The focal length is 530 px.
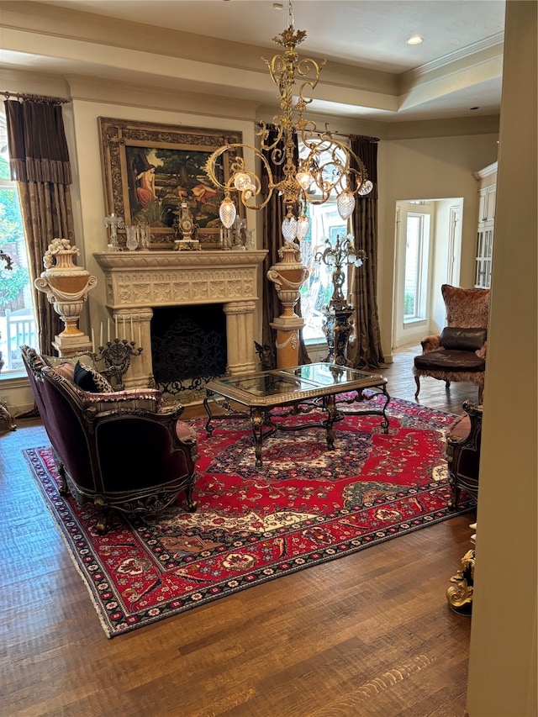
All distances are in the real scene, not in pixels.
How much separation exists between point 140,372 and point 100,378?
2.22 meters

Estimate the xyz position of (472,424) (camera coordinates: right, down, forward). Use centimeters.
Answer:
(119, 38, 307)

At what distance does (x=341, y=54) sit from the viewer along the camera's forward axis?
5.68 m

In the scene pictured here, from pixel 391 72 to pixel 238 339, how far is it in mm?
3687

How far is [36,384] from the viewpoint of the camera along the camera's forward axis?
3.47 metres

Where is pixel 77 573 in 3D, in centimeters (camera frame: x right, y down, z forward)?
(-98, 111, 271)

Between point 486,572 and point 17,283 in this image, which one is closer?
point 486,572

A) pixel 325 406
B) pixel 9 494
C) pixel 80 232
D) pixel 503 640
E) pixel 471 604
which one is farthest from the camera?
pixel 80 232

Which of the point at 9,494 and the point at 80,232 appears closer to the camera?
the point at 9,494

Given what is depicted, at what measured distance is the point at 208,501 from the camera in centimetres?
346

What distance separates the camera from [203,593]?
2.54 metres

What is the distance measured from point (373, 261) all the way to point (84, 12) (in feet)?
14.4

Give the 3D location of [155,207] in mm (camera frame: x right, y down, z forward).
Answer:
(-1209, -1618, 5637)

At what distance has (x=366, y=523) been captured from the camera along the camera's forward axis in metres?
3.15

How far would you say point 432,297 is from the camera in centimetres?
924

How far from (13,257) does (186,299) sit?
1783mm

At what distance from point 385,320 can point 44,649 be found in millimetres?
6272

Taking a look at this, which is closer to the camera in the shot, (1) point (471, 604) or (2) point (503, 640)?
(2) point (503, 640)

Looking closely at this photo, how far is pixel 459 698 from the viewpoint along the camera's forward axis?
1.89 m

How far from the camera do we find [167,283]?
5.64 meters

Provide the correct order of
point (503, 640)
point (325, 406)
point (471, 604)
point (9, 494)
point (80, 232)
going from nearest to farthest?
point (503, 640)
point (471, 604)
point (9, 494)
point (325, 406)
point (80, 232)

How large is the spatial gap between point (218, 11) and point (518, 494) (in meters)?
4.73

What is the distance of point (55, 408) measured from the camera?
307 centimetres
